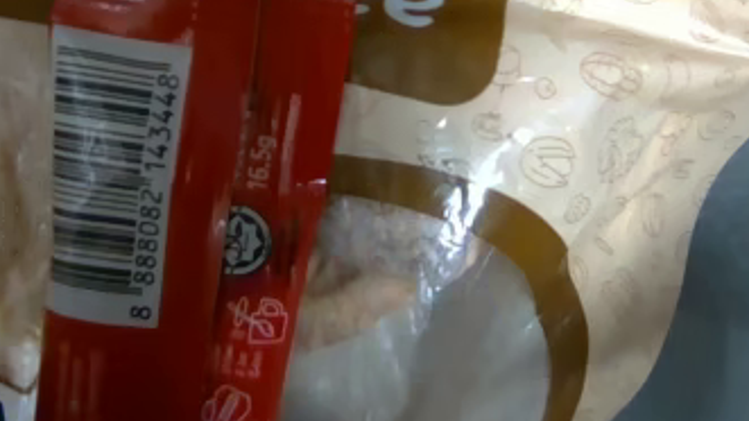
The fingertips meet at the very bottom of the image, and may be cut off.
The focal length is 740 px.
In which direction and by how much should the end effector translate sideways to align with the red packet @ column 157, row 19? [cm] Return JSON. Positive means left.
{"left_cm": 2.4}

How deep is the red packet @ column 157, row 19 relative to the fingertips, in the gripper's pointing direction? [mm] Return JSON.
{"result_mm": 7}

